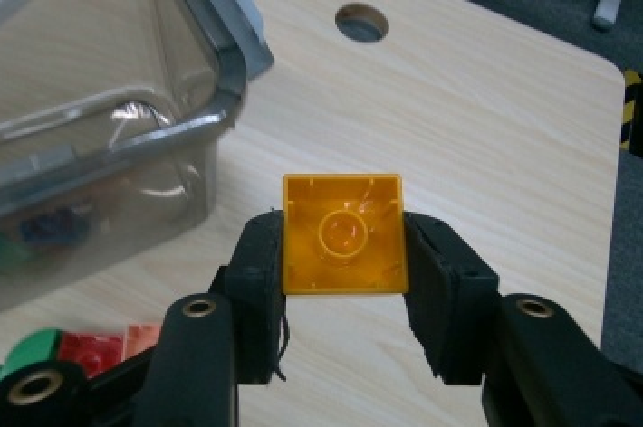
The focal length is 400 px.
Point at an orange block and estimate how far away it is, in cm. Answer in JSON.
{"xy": [343, 208], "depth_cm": 11.1}
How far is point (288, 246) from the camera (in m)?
0.103
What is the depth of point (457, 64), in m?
0.351
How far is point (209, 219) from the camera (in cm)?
26.6
